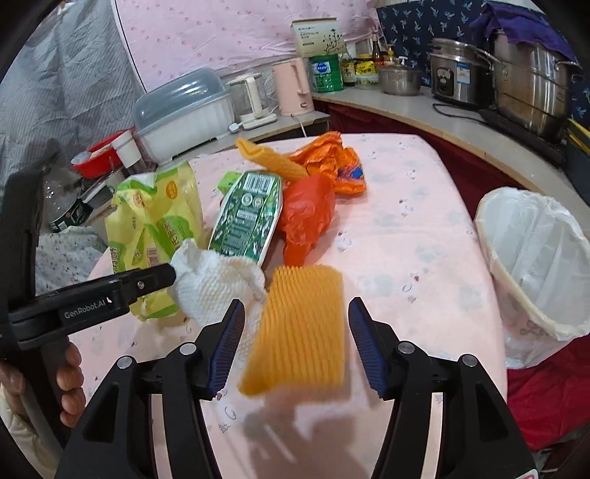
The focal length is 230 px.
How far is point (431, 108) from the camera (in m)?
0.50
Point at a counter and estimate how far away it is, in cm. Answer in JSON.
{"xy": [443, 111], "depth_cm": 48.2}
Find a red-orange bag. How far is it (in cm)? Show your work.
Position in the image: (306, 214)
Edge pixels: (281, 216), (329, 223)
Size in the image = √((329 - 281)² + (223 - 216)²) = 49 px
Actual size ≈ 5.1 cm
Depth = focal length · actual size / size in the image = 230 · 5.1 / 49 = 23.9 cm
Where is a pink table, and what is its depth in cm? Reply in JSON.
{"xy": [398, 236], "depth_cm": 24.2}
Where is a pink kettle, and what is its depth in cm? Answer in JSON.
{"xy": [293, 87], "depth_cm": 72.8}
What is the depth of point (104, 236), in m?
0.72
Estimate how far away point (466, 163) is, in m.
0.38
